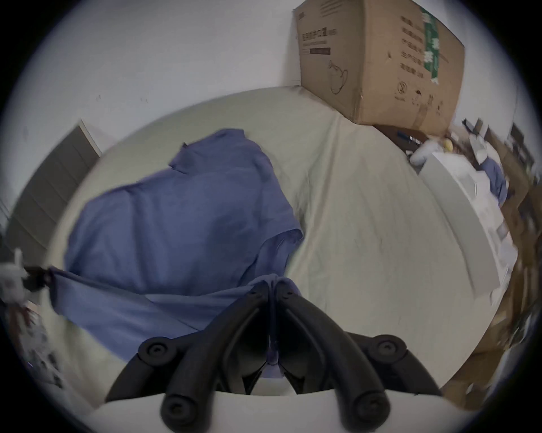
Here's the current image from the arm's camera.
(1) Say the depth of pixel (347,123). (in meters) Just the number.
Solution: 0.356
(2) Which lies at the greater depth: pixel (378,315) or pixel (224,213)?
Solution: pixel (224,213)
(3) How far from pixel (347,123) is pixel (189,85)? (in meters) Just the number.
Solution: 0.847
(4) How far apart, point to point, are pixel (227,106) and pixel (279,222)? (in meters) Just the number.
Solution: 0.591
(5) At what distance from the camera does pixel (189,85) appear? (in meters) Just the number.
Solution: 0.614
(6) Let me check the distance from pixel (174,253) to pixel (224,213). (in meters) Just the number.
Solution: 0.088
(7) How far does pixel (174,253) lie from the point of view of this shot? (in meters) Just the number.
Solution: 0.185
